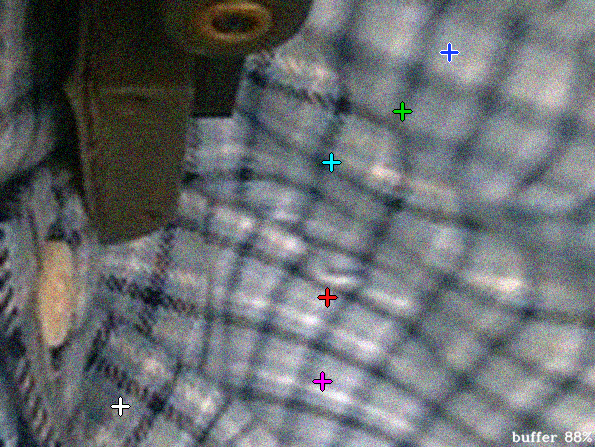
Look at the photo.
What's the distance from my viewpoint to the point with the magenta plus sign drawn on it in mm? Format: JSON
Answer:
{"estimate_mm": 154}
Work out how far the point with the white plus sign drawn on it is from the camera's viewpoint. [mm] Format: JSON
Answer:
{"estimate_mm": 143}
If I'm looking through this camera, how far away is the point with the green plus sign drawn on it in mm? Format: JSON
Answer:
{"estimate_mm": 141}
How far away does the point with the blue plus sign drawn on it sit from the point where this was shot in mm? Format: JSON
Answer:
{"estimate_mm": 139}
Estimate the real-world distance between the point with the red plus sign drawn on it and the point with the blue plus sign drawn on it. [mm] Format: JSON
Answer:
{"estimate_mm": 41}
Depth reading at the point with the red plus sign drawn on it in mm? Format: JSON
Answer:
{"estimate_mm": 148}
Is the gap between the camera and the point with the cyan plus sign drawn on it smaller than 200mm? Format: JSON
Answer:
{"estimate": true}
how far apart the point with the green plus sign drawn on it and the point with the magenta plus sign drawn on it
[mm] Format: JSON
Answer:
{"estimate_mm": 46}
